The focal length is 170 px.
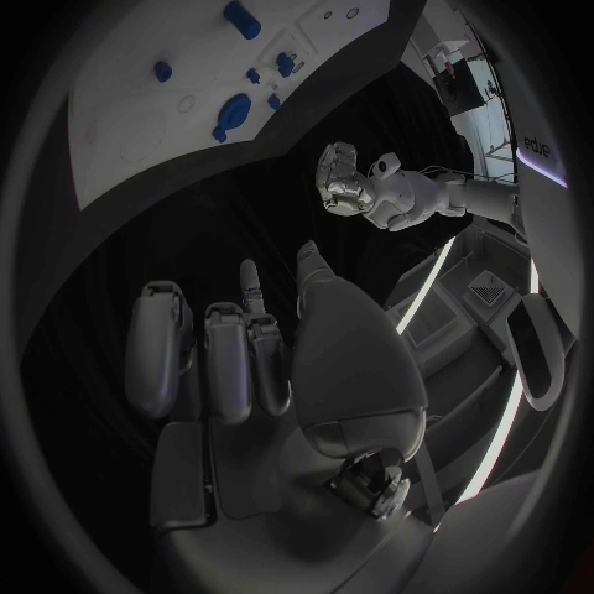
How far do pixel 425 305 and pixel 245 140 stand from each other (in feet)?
8.79

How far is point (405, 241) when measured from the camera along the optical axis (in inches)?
43.05

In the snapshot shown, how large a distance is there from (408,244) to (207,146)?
1.40 metres

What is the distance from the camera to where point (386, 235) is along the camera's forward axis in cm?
102.1

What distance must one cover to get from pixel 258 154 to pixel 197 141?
1.119ft

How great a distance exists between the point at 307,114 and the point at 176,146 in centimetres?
45.8

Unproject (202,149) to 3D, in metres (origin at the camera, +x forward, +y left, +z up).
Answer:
(0.229, 0.163, 0.213)

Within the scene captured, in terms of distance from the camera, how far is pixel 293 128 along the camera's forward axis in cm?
47.5

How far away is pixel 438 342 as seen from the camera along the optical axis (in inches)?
68.59

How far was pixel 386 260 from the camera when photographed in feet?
3.58

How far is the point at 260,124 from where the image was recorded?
307 millimetres

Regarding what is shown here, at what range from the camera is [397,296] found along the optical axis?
100.62 inches

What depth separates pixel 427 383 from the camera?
5.807ft

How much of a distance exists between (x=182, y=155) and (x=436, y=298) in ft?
9.61

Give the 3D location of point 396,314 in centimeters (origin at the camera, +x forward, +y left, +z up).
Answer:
(229.4, -161.0, -22.6)

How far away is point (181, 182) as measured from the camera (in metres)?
0.27

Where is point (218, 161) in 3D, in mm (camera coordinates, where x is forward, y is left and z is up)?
(332, 181, 264)
